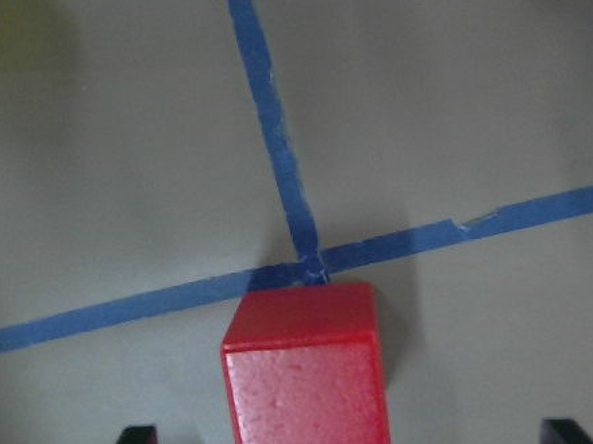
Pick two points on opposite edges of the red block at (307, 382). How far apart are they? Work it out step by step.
True span ≈ 4.9 cm
Edges: (227, 391), (381, 374)
Span in the image = sqrt((381 - 227)^2 + (391 - 374)^2) = 155 px
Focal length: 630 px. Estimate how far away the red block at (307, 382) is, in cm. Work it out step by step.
Depth = focal length * true span / span in the image = 630 * 4.9 / 155 = 19.9 cm
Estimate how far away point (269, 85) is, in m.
0.225
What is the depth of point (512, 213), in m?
0.228
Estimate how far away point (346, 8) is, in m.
0.218
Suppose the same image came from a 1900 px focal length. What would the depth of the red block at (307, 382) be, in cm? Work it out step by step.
Depth = focal length * true span / span in the image = 1900 * 4.9 / 155 = 60.1 cm
